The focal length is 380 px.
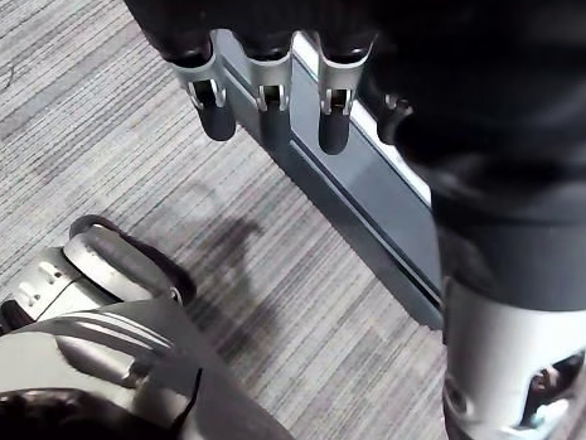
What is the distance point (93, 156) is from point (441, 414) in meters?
0.699

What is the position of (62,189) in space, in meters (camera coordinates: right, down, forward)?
(-0.315, -0.041, 0.550)

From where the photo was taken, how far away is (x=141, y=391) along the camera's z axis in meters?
0.122

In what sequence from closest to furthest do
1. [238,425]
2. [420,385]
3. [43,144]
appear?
[238,425] → [43,144] → [420,385]

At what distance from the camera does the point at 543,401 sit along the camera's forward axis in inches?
3.58

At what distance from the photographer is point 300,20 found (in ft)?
0.270

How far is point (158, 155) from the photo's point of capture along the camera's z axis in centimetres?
58.5

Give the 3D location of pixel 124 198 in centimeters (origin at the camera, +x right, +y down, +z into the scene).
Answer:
(-24.1, -3.0, 56.8)

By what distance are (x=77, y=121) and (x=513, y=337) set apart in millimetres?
618

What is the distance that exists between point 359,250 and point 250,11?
21.72 inches

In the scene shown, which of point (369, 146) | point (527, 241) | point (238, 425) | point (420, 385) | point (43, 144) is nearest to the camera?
point (527, 241)

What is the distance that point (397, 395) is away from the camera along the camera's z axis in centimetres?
63.4

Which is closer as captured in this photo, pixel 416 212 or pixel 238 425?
pixel 238 425

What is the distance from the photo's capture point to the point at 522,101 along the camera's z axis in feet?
0.172

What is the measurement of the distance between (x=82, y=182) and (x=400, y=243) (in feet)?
1.469

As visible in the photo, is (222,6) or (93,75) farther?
(93,75)

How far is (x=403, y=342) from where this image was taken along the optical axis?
2.120ft

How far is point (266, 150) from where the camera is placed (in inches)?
24.40

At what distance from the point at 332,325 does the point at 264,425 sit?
48.3 centimetres

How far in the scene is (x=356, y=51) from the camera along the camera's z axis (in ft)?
0.438

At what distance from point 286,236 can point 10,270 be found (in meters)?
0.373

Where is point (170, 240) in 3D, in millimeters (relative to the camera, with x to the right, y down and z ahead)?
(-179, 30, 576)

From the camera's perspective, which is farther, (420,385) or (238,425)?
(420,385)
